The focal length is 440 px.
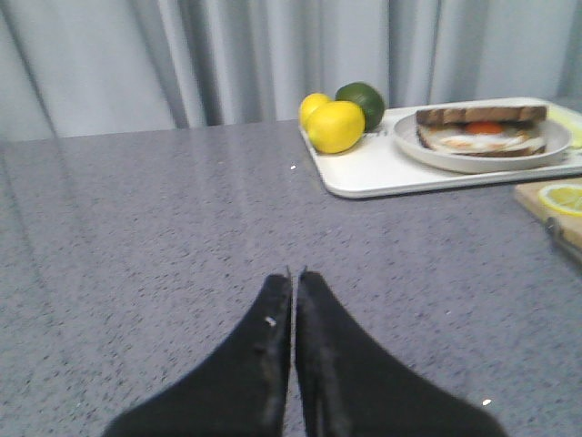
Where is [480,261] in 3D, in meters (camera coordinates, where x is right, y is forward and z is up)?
(0.146, 0.347, -0.049)

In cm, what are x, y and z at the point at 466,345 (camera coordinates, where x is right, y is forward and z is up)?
(10.6, 27.3, -8.9)

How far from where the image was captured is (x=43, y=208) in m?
0.49

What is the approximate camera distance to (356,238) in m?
0.39

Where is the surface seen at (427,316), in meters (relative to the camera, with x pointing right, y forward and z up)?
(0.090, 0.297, -0.078)

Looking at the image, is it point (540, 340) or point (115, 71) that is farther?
point (115, 71)

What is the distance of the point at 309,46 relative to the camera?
0.73 metres

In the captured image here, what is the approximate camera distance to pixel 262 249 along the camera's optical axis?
1.264ft

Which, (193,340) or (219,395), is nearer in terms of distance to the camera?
(219,395)

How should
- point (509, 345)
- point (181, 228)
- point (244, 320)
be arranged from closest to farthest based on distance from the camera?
point (244, 320)
point (509, 345)
point (181, 228)

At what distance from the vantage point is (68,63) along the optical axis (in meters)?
0.67

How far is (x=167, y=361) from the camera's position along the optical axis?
0.28 metres

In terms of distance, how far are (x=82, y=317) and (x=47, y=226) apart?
171 mm

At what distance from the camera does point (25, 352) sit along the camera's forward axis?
0.30 metres

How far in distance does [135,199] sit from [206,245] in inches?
5.55

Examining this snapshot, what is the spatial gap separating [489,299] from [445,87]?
513 mm

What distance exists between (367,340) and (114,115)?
0.71m

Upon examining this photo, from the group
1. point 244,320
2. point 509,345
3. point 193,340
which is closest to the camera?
point 244,320

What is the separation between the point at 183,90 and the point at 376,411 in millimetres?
703

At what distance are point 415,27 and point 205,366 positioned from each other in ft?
2.33

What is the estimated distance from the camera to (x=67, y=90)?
691 millimetres

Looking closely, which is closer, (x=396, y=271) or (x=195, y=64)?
(x=396, y=271)

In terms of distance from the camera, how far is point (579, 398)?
0.776ft
